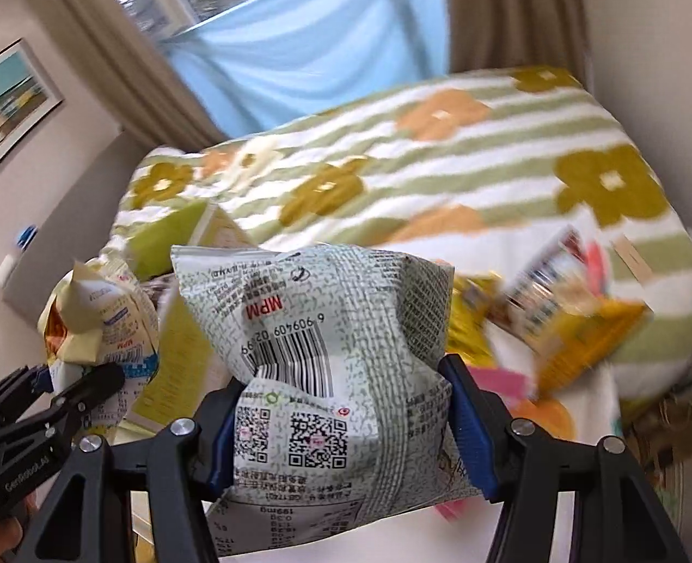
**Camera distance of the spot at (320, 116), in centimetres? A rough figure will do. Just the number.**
115

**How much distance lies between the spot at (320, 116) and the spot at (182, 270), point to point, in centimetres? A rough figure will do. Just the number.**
122

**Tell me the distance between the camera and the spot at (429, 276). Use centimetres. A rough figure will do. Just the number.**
11

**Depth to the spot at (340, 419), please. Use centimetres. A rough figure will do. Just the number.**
8

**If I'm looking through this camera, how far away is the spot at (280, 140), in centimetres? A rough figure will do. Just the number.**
115

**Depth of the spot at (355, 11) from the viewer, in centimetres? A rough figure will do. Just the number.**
106

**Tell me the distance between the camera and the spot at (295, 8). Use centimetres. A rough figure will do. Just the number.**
106

